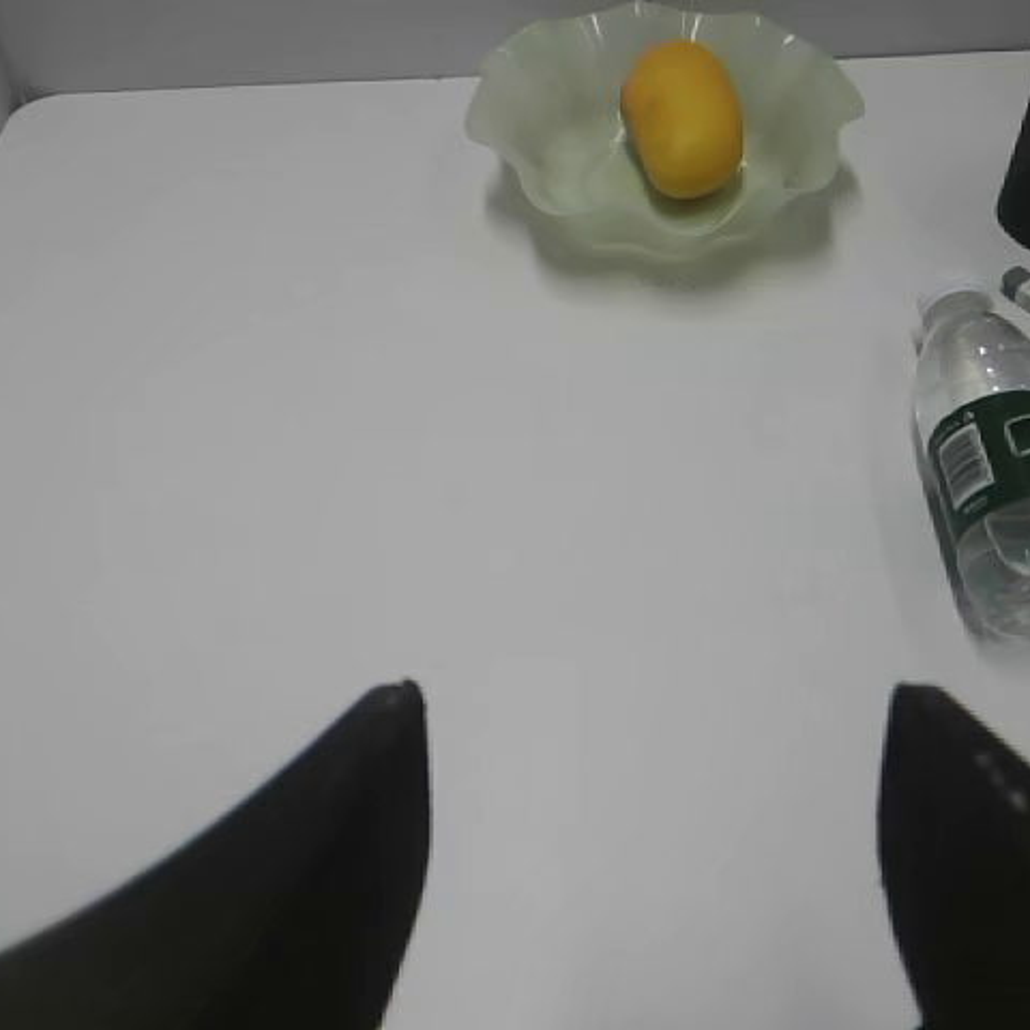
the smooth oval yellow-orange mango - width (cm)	6.0
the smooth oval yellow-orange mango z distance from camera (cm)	56.3
